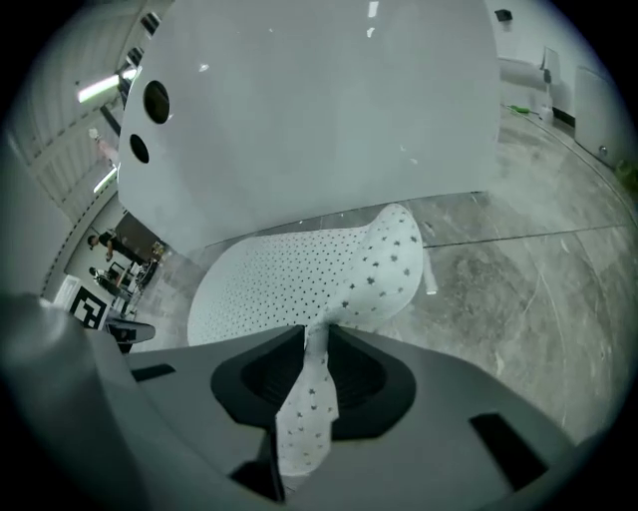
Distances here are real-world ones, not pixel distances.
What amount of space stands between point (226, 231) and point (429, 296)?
594 millimetres

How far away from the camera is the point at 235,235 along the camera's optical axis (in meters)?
0.50

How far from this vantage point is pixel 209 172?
29.6 cm

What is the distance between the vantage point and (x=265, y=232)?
17.40 inches

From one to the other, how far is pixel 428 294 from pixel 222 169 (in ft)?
1.52

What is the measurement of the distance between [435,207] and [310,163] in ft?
0.83

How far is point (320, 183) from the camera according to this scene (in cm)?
29.2

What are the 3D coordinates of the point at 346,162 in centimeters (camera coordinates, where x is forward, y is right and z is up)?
(24.6, 5.1, 16.0)

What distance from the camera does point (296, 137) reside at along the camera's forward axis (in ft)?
0.73

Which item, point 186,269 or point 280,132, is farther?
point 186,269

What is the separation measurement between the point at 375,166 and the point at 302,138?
137mm

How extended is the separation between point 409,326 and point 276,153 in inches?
14.10

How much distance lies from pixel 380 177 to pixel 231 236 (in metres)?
0.52

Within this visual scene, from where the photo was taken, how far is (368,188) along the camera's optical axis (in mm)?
280

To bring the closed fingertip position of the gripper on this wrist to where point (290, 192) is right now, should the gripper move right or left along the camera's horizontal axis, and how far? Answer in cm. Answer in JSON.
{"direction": "left", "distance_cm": 5.5}

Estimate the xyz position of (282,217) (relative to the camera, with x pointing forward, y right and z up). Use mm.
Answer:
(392, -95, 91)

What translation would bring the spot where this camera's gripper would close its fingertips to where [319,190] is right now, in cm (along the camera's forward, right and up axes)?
(19.9, 1.0, 18.2)

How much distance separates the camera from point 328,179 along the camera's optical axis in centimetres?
28.1

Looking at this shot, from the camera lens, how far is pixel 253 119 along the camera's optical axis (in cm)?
19.9

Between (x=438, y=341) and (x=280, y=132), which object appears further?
(x=280, y=132)

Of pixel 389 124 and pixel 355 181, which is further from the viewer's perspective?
pixel 355 181

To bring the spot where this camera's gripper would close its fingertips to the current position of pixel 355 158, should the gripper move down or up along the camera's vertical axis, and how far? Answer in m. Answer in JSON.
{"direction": "up", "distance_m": 0.217}

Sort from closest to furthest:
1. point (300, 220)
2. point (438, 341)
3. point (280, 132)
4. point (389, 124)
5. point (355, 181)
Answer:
point (438, 341), point (389, 124), point (280, 132), point (355, 181), point (300, 220)

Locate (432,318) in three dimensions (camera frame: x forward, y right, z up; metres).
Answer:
(0.158, 0.148, -0.088)

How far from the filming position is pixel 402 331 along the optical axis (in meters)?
0.17

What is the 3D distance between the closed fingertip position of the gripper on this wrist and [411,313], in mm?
154

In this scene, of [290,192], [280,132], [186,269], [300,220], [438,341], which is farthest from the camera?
[186,269]
